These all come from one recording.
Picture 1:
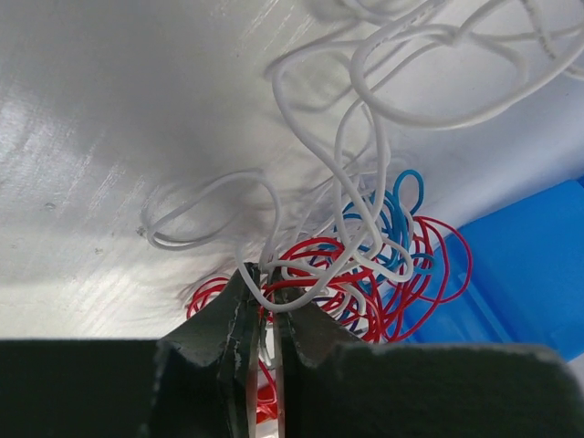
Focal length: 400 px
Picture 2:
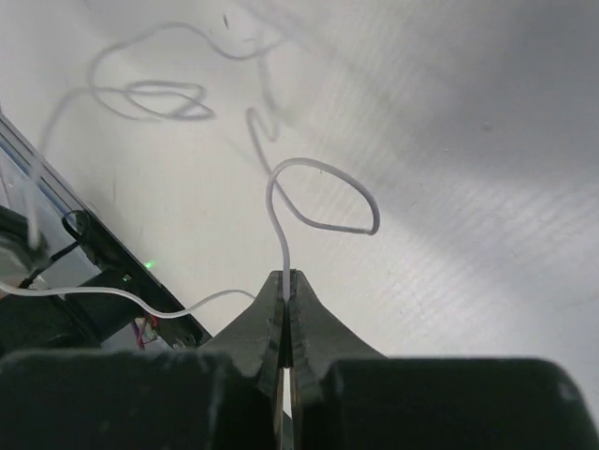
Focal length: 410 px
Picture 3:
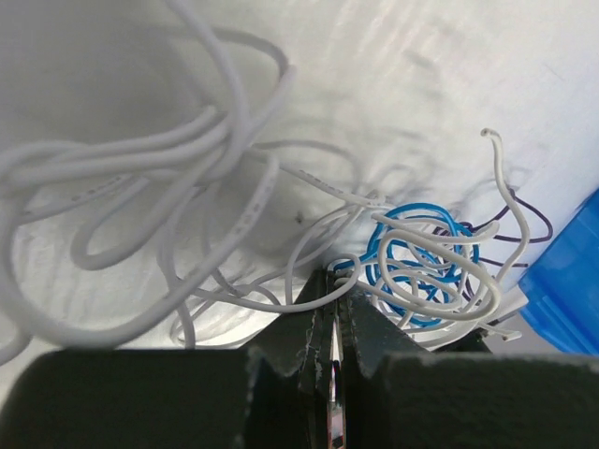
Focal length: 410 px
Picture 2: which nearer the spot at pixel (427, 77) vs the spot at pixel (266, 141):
spot at pixel (427, 77)
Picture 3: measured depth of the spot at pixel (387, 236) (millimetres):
143
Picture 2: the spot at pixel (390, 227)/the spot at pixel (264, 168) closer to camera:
spot at pixel (390, 227)
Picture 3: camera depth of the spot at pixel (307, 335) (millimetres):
82
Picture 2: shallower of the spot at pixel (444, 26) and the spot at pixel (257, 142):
spot at pixel (444, 26)
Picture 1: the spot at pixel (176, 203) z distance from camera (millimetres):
122
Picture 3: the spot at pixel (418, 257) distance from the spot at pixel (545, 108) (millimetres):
74
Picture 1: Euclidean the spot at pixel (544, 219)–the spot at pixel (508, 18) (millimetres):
276
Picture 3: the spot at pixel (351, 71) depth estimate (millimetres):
89
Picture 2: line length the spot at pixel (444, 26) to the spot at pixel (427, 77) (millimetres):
17
